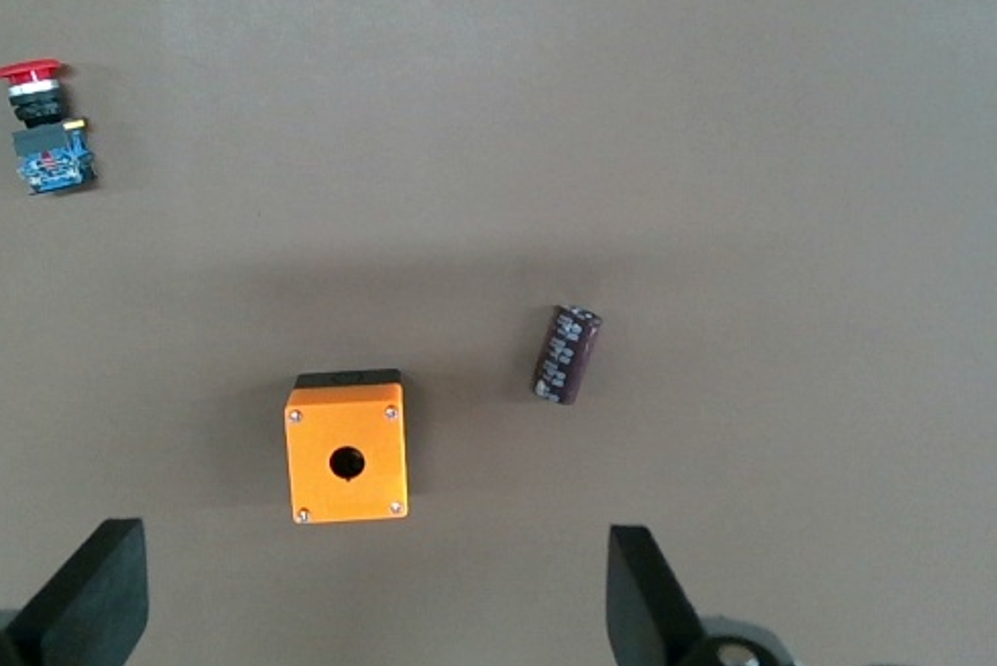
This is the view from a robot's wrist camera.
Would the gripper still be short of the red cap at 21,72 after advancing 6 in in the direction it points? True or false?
True.

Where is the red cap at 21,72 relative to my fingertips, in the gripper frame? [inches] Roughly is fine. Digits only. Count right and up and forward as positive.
[-9, 5, 13]

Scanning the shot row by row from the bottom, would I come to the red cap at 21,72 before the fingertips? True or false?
False.

